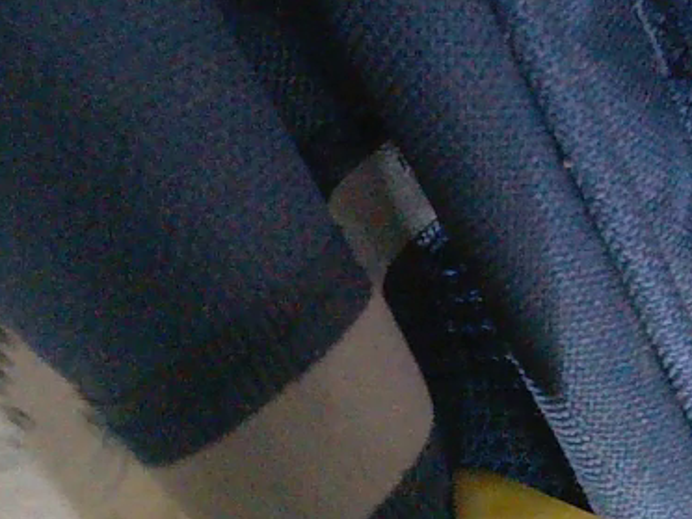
[request] Compare the depth of the spot at (272, 261) and the spot at (73, 490); which is closer to the camera?
[reply] the spot at (272, 261)
[request] what is distance of the spot at (454, 38) to the camera
Give it in inches.
[reply] 3.1 inches
[request] Quick one: depth of the spot at (248, 469) (inches)?
[reply] 2.6 inches
[request] camera to the spot at (166, 144) distance pls
Give it in inches.
[reply] 2.4 inches
[request] Estimate how far from the lens the spot at (447, 499) is. Give it in inches.
[reply] 2.8 inches
[request] Tell me the distance from the viewpoint to the spot at (304, 449). Give it in inches.
[reply] 2.5 inches
